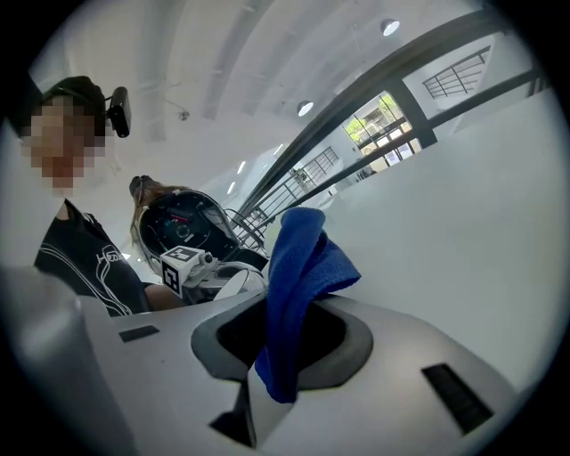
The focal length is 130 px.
What's the camera-distance offset of the spot at pixel (250, 106) beyond the spot at pixel (295, 318)?
Answer: 2.91 meters.
How far away from the viewer does the spot at pixel (188, 164) sit?
Answer: 2.62 meters.
Depth estimate for the spot at pixel (189, 282), please.
Answer: 0.20 meters.
Work out how far the spot at pixel (223, 146) is from the spot at pixel (276, 319).
Answer: 4.02 meters.
Let me know the depth of the spot at pixel (276, 319).
Answer: 0.09 meters.
